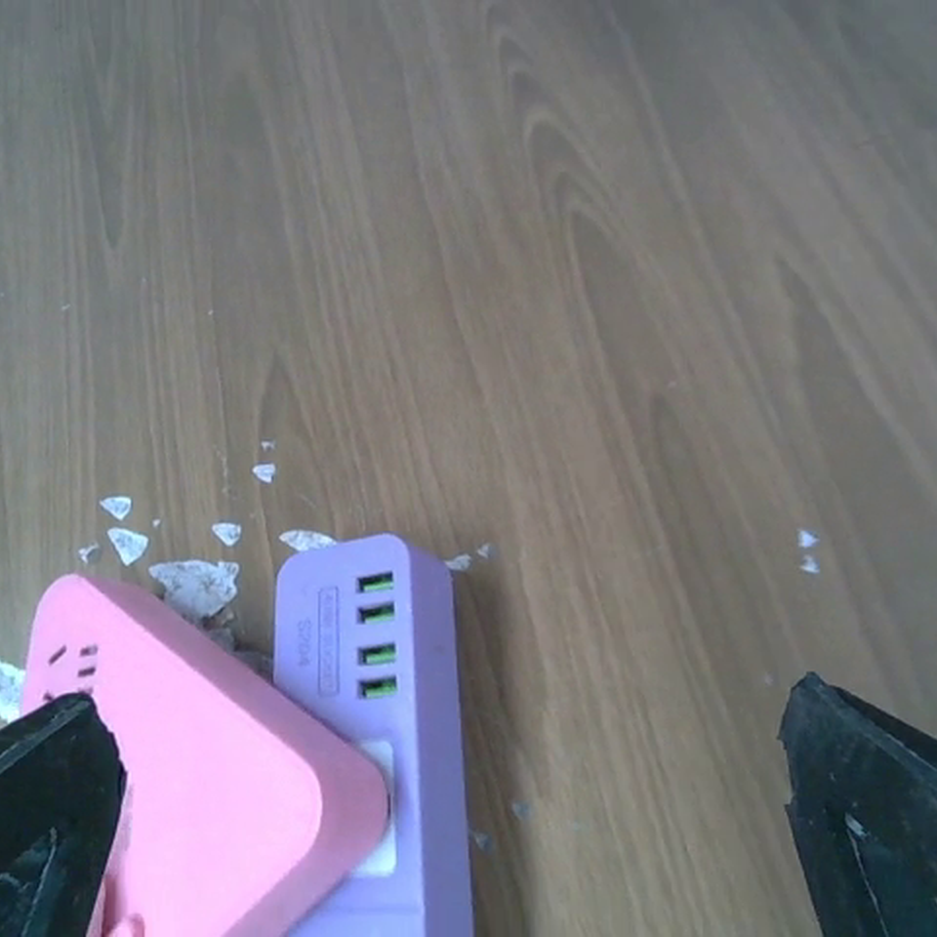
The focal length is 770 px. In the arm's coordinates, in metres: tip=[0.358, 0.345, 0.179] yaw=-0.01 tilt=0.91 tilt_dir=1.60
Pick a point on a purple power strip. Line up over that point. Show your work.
Purple power strip: at (364, 658)
Going straight down, the gripper lands at: (479, 798)
Gap right in the picture ≈ -0.032 m
Gap up in the picture ≈ 0.037 m
Picture right, in the arm's axes = (cos(yaw), sin(yaw)) = (cos(-0.01), sin(-0.01)) = (1.000, -0.010)
Picture up, in the arm's axes = (-sin(yaw), cos(yaw)) = (0.010, 1.000)
Move = gap right × picture right + gap up × picture up = -0.032 × (1.000, -0.010) + 0.037 × (0.010, 1.000) = (-0.032, 0.037) m
Goal = tip + move = (0.358, 0.345) + (-0.032, 0.037) = (0.326, 0.382) m
Distance to move = √((-0.032)² + 0.037²) = 0.049 m
Lined up before moving (within 0.02 m)? 0.049 ≥ 0.02, so no
